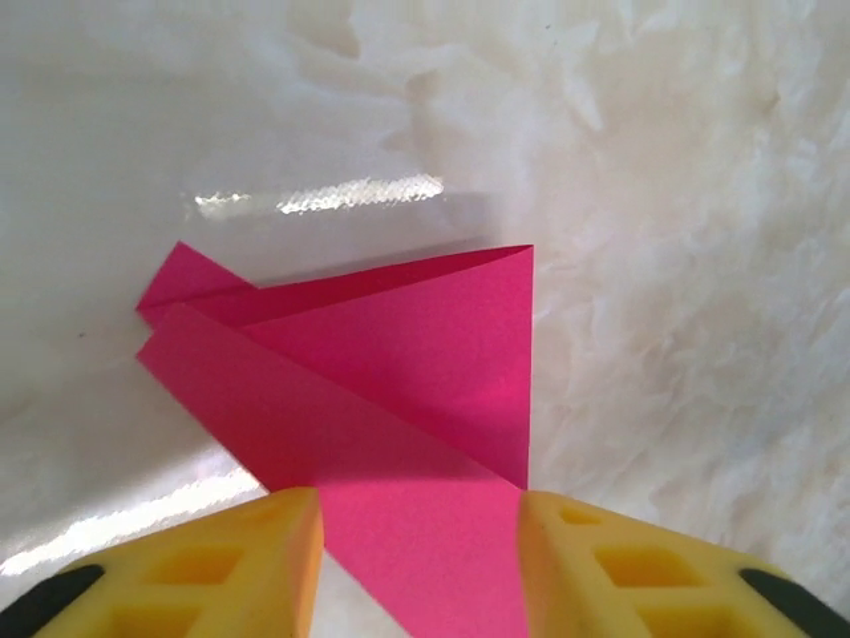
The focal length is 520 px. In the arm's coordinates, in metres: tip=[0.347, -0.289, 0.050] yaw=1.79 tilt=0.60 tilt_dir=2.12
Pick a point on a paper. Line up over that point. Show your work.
Paper: at (364, 386)
Spot straight below the gripper: (420, 514)
Offset right in the picture ≈ -0.007 m
Offset up in the picture ≈ 0.023 m
Picture right, in the arm's axes = (cos(yaw), sin(yaw)) = (cos(1.79), sin(1.79)) = (-0.217, 0.976)
Picture up, in the arm's axes = (-sin(yaw), cos(yaw)) = (-0.976, -0.217)
Move = offset right * picture right + offset up * picture up = -0.007 * (-0.217, 0.976) + 0.023 * (-0.976, -0.217) = (-0.021, -0.012) m
Goal = tip + move = (0.347, -0.289) + (-0.021, -0.012) = (0.326, -0.301) m
Distance to move = sqrt((-0.021)^2 + (-0.012)^2) = 0.024 m
Lined up to begin with (within 0.02 m)? 0.024 >= 0.02, so no
